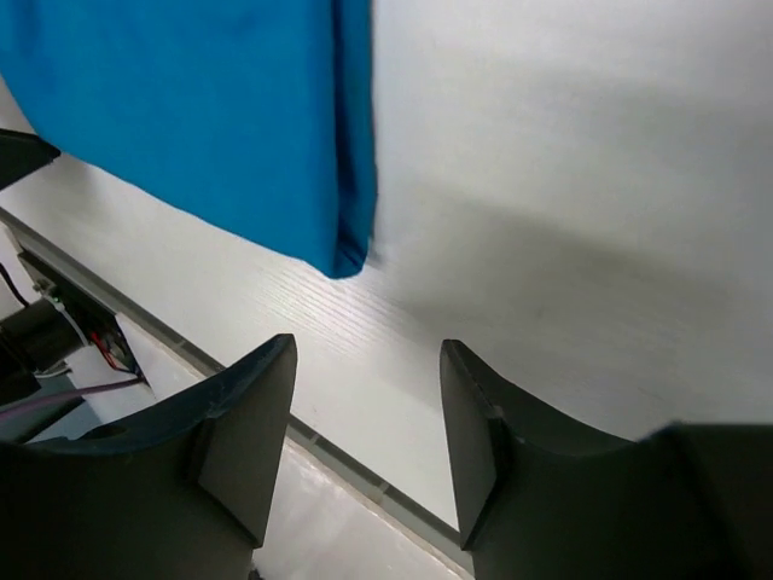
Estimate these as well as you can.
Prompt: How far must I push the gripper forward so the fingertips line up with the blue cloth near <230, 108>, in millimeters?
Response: 72mm in the pointing direction.

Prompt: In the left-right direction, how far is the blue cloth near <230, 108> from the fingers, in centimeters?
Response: Looks like 4.9cm to the left.

